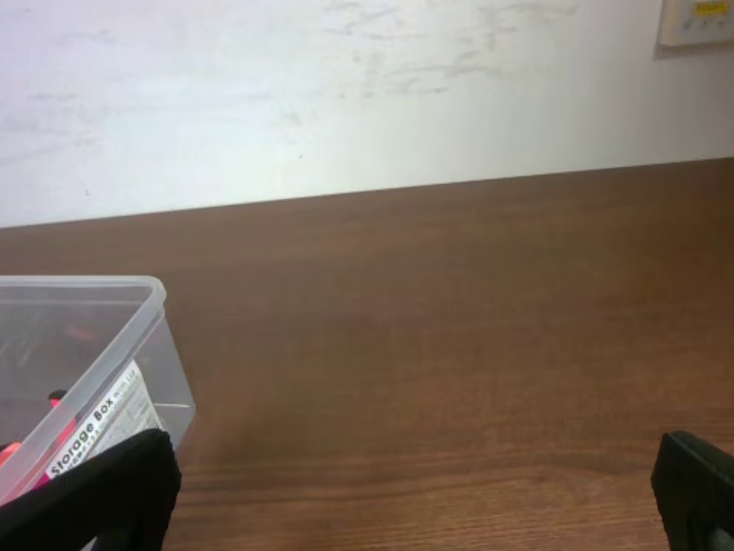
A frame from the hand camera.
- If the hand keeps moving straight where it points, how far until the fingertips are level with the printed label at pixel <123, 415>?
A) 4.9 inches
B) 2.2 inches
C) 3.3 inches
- A
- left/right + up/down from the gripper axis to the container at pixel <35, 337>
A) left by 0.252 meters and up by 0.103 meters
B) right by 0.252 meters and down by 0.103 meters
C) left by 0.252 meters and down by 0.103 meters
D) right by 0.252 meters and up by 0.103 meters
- C
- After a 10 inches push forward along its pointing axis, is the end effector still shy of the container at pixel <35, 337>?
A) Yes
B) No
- B
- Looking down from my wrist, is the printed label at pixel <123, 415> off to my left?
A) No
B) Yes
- B
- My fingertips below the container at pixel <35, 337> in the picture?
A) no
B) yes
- B
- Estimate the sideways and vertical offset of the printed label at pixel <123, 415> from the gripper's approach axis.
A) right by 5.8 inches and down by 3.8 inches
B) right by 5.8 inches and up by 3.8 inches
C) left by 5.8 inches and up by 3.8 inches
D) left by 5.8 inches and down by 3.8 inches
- D
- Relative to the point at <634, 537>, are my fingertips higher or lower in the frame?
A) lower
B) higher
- B
